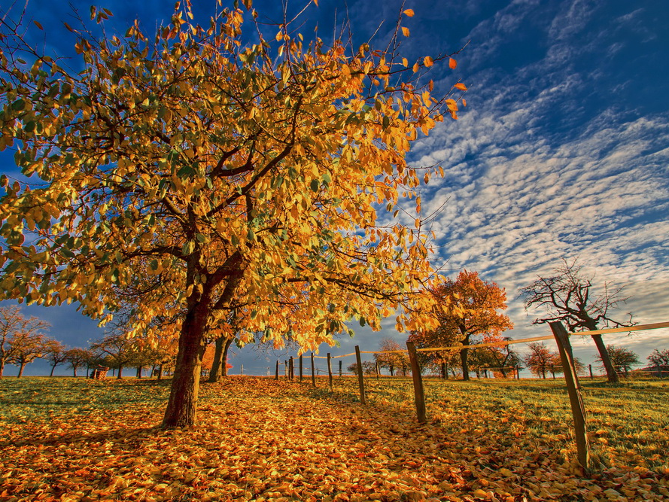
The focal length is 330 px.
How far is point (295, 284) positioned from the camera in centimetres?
689

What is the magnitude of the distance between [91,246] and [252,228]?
97.9 inches

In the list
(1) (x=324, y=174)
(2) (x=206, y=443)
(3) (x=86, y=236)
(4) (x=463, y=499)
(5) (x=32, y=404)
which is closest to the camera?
(1) (x=324, y=174)

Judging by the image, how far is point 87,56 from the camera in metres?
4.76

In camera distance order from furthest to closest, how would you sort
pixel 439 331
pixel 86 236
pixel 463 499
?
pixel 439 331, pixel 86 236, pixel 463 499

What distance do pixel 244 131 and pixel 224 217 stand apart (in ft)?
3.78

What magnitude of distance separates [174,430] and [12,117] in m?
5.62

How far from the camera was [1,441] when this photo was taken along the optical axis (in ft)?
18.1

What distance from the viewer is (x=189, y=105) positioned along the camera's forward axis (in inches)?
181

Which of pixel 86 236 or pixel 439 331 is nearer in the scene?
pixel 86 236

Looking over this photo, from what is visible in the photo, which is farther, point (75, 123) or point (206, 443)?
point (206, 443)

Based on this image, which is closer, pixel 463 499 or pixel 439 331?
pixel 463 499

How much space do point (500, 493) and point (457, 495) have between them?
19.2 inches

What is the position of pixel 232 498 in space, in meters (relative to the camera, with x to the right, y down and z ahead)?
(-1.15, 2.80, 3.68)

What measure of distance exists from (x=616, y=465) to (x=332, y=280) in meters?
4.60

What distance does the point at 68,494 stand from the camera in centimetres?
362

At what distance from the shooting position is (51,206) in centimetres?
345

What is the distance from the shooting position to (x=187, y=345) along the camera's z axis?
22.7 ft

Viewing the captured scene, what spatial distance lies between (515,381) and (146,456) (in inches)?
793

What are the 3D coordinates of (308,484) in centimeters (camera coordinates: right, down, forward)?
(-32, 290, 408)

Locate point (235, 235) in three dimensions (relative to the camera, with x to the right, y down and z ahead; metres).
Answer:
(-1.20, -0.18, 3.92)

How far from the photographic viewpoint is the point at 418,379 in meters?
7.44

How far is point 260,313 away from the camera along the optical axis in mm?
6171
